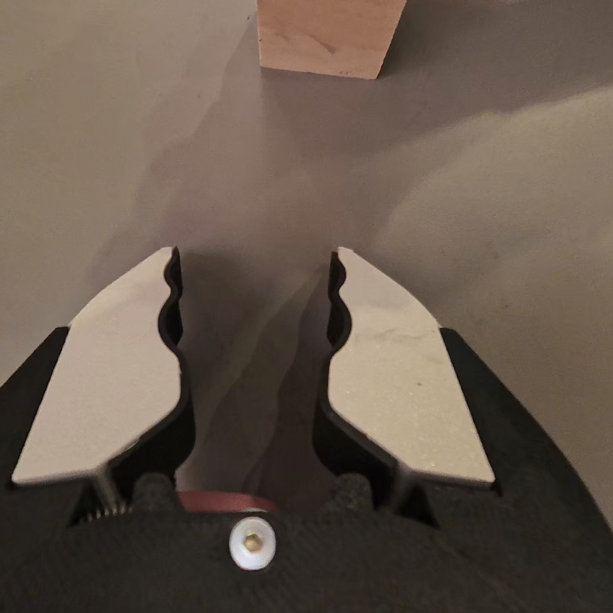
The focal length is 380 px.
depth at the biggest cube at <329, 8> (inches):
5.0
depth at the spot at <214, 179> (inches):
5.9
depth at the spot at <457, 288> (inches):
6.0
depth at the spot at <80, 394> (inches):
2.7
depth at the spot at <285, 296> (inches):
5.8
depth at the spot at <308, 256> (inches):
5.9
